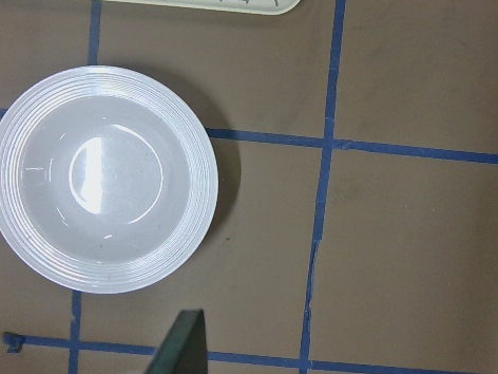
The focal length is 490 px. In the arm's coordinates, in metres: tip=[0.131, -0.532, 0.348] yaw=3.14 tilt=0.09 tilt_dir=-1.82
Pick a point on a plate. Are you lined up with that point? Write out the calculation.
Plate: pixel (103, 166)
Going straight down, the gripper lands at: (321, 188)
Gap right in the picture ≈ -0.222 m
Gap up in the picture ≈ 0.030 m
Picture right, in the arm's axes = (cos(yaw), sin(yaw)) = (cos(3.14), sin(3.14)) = (-1.000, 0.002)
Picture up, in the arm's axes = (-sin(yaw), cos(yaw)) = (-0.002, -1.000)
Move = gap right × picture right + gap up × picture up = -0.222 × (-1.000, 0.002) + 0.030 × (-0.002, -1.000) = (0.222, -0.030) m
New position = tip + move = (0.131, -0.532) + (0.222, -0.030) = (0.353, -0.562) m
Distance to move = √(0.222² + (-0.030)²) = 0.224 m
Lined up (within 0.02 m)? 0.224 ≥ 0.02, so no
